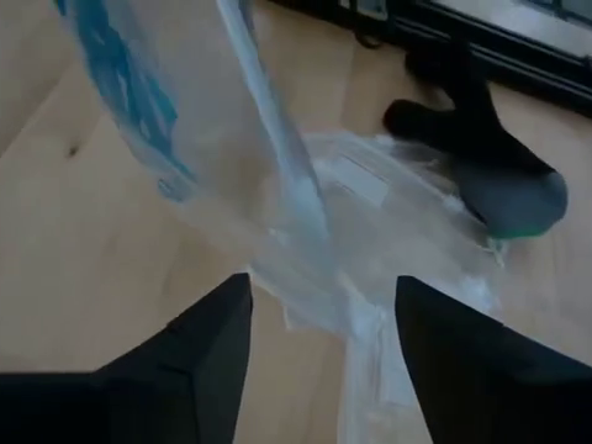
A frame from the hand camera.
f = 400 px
[request] What's the camera depth reading for the surface at [545, 88]? Use a full sentence.
[reply] In camera coordinates, the surface at [545, 88] has a depth of 16.8 in.
[request] How far away from the viewer does the surface at [350, 338] sit? Use a full sentence.
[reply] The camera's distance to the surface at [350, 338] comes out to 10.0 in.
[request] Less than 9 in between the lens and the surface at [463, 212]? Answer yes or no.
[reply] No
[request] Which has more distance from the camera: the surface at [365, 218] or the surface at [268, 357]? Use a full sentence.
[reply] Measured from the camera, the farther of the surface at [268, 357] and the surface at [365, 218] is the surface at [365, 218].
[request] From the camera, how far is the surface at [423, 107]? Use a full sentence.
[reply] From where the picture was taken, the surface at [423, 107] is about 13.4 in away.
[request] How far back from the lens is the surface at [501, 254]? Use a full sentence.
[reply] The distance between the lens and the surface at [501, 254] is 12.5 in.
